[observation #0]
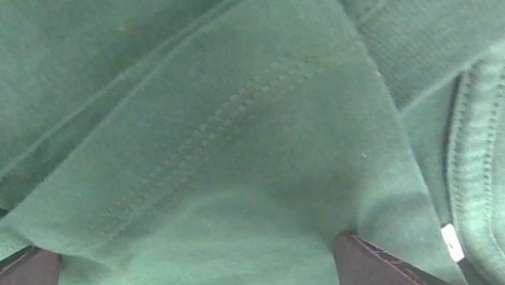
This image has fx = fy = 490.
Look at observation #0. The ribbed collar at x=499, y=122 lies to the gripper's right.
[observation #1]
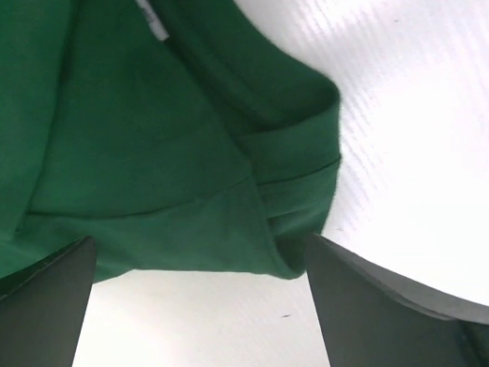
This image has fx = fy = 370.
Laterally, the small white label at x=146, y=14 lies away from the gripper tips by 21 millimeters left.
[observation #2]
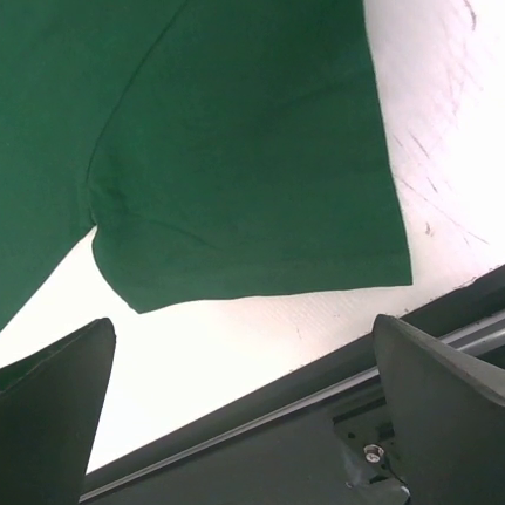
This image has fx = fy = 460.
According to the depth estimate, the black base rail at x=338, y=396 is 332 millimeters from the camera.
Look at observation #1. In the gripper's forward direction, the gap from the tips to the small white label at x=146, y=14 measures 73 millimeters.
